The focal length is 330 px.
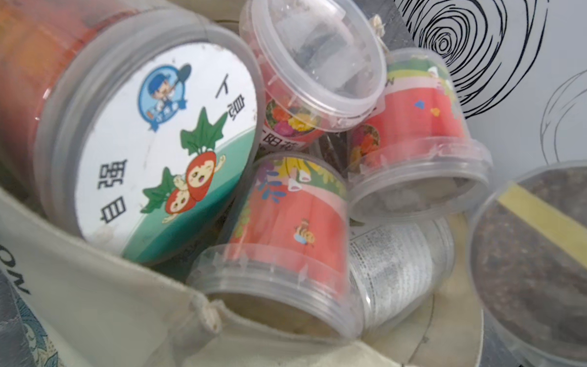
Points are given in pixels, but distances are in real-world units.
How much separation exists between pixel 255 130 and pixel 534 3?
0.64m

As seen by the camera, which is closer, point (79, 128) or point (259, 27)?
point (79, 128)

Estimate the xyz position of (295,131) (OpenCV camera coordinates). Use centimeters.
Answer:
(0.0, -2.1, 14.9)

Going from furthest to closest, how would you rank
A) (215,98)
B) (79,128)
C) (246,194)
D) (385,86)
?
(385,86)
(246,194)
(215,98)
(79,128)

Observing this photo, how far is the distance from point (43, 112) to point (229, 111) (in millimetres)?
55

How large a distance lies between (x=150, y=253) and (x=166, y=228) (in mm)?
10

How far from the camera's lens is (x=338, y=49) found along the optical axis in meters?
0.15

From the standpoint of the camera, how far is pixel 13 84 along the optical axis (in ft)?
0.28

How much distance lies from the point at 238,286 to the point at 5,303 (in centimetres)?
23.1

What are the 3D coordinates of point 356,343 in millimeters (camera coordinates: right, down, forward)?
(21, 50, 110)

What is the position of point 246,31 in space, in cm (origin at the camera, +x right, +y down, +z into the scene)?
(-1.9, -5.4, 12.8)

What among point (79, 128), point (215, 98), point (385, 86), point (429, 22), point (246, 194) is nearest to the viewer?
point (79, 128)

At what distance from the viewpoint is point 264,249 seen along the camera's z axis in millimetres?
114

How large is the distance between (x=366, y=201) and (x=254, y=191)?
2.58 inches

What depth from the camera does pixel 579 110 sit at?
1.787 ft

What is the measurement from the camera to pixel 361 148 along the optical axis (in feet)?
0.54

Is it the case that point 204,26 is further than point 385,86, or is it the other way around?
point 385,86

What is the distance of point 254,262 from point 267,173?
0.04m

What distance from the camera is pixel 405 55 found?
0.575ft

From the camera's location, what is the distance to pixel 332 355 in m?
0.11

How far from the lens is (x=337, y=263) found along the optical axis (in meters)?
0.13

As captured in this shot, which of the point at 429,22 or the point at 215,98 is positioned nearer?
the point at 215,98

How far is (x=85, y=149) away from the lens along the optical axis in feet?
0.25
